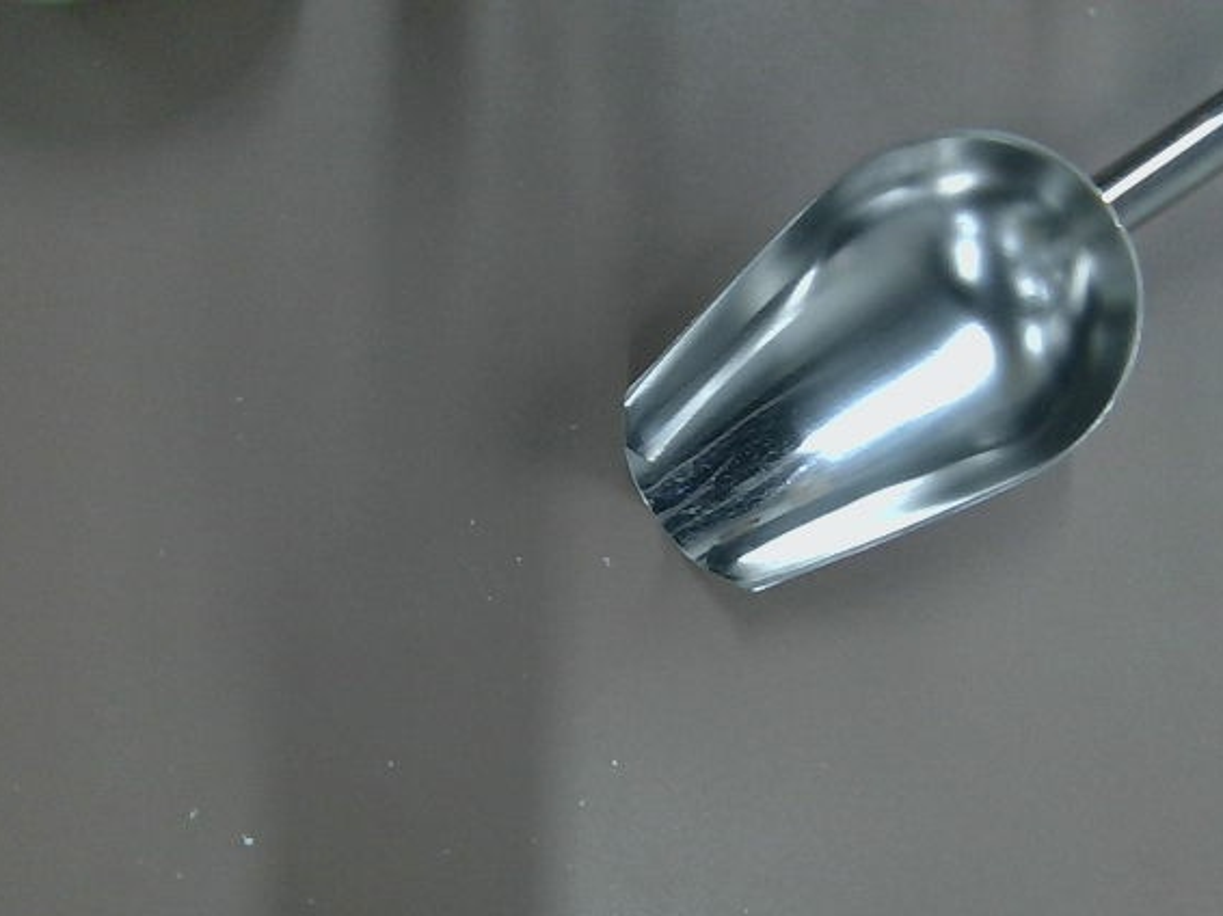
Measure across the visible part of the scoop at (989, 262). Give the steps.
Actual span ~ 9.3 cm
Edges: (938, 140), (1068, 451)
Apparent span = sqrt((1068 - 938)**2 + (451 - 140)**2) = 337 px
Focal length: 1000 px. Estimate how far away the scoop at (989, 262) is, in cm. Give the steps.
Distance from the camera = focal length * actual span / apparent span = 1000 * 9.3 / 337 = 27.6 cm
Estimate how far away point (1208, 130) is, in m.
0.267
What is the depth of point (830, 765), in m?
0.311
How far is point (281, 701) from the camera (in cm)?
31.3
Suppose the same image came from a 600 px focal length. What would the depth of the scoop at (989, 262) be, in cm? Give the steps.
Distance from the camera = focal length * actual span / apparent span = 600 * 9.3 / 337 = 16.6 cm
